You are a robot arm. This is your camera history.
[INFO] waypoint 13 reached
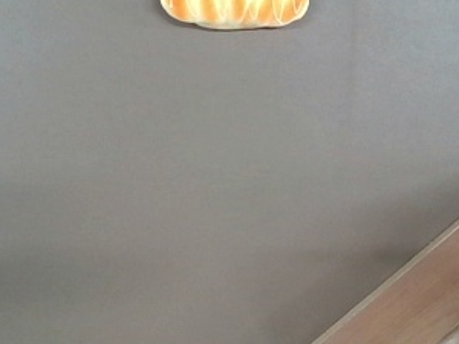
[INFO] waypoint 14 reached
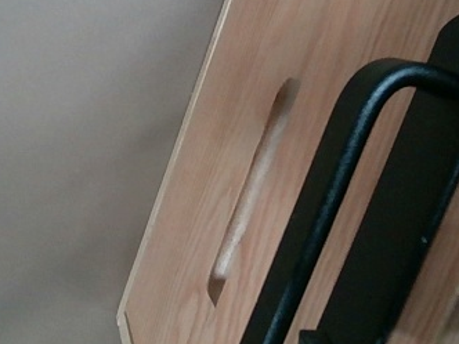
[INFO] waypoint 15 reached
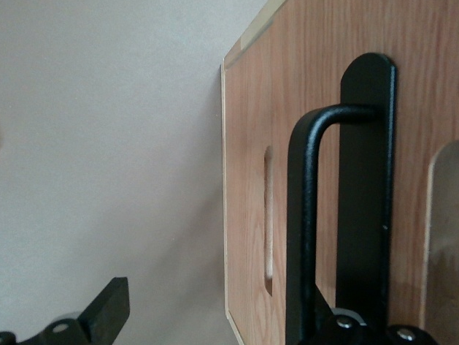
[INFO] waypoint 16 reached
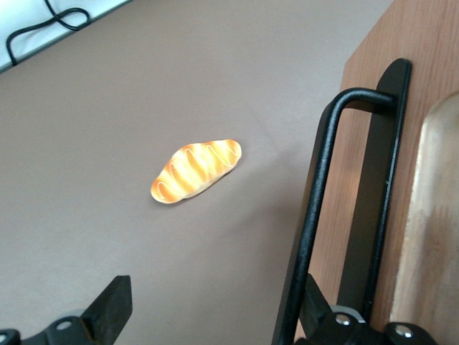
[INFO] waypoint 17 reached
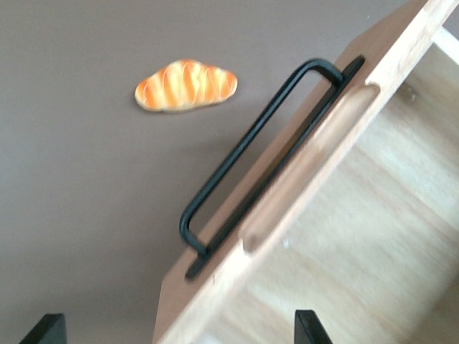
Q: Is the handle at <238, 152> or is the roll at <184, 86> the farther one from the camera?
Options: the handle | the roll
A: the roll
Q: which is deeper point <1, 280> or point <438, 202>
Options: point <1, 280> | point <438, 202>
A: point <1, 280>
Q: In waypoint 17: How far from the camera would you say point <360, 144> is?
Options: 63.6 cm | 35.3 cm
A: 35.3 cm
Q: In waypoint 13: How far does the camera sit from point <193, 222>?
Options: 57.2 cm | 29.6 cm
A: 57.2 cm
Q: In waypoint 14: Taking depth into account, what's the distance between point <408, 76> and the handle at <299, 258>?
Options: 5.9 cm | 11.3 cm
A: 5.9 cm
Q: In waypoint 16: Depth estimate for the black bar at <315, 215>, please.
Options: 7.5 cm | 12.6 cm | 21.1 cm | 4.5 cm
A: 12.6 cm
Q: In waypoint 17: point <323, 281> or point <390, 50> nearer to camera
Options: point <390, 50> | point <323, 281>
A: point <390, 50>
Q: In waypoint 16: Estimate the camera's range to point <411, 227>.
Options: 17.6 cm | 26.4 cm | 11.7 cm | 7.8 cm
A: 11.7 cm
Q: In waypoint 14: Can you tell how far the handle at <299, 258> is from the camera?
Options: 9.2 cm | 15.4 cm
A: 15.4 cm
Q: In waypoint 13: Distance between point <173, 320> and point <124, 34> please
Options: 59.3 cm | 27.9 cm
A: 27.9 cm
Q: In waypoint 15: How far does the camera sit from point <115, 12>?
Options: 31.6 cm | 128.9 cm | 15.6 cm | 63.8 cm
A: 31.6 cm
